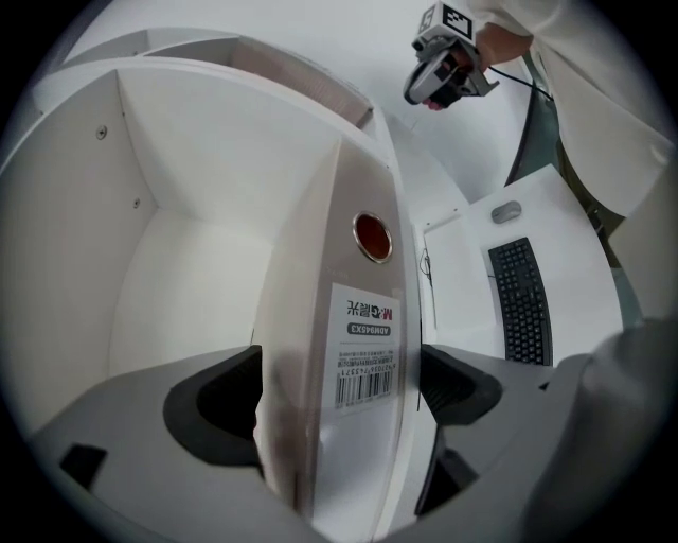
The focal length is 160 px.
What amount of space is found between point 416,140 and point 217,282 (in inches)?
21.93

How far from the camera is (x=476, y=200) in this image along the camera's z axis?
1.626 feet

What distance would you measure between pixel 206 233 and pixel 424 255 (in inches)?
28.43

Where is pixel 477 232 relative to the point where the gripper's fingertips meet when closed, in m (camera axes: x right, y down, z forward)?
(0.491, -0.187, 0.367)

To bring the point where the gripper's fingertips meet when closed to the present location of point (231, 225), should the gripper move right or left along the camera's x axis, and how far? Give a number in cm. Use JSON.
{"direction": "left", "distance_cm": 18.7}

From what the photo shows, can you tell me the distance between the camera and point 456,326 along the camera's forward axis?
474mm

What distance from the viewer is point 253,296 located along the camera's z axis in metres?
0.237

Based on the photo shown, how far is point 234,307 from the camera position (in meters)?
0.221

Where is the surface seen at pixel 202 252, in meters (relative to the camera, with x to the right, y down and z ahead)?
(-0.223, -0.026, 0.209)

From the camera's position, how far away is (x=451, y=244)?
0.559 meters

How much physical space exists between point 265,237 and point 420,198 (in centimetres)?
54.3

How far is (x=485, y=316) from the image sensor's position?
1.306ft

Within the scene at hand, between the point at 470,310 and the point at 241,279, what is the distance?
64.8 centimetres

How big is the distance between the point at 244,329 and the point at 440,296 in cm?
63.1

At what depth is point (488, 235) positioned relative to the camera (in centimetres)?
43.9

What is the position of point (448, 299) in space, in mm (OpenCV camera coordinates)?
(397, 114, 523)

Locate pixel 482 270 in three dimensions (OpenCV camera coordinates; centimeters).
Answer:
(47.9, 0.7, 43.9)

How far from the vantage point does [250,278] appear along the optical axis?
241 millimetres

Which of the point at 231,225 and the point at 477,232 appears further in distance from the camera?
the point at 477,232

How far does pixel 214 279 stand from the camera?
0.212 metres

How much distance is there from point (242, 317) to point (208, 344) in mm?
67
